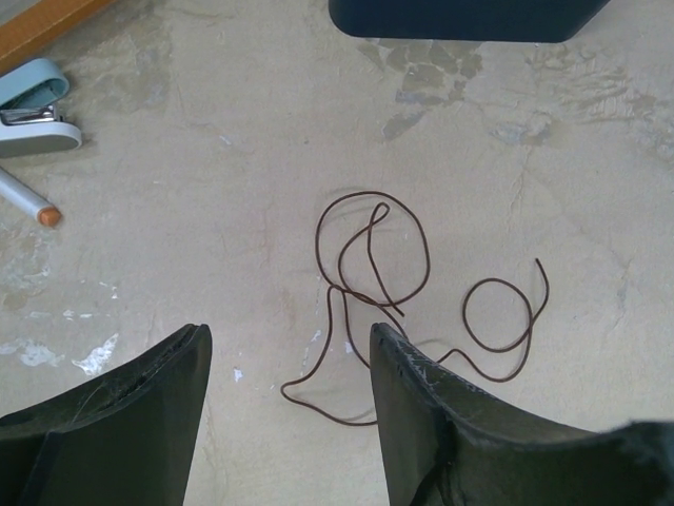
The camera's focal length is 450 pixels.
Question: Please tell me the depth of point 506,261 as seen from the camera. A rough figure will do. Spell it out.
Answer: Three hundred six millimetres.

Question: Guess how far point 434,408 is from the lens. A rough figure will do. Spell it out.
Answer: Eighty millimetres.

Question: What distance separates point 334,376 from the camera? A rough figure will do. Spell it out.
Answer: Two hundred eighty-three millimetres.

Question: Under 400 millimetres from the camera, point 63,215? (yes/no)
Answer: Yes.

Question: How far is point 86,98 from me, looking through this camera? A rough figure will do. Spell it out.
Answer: Two hundred eighty-eight millimetres.

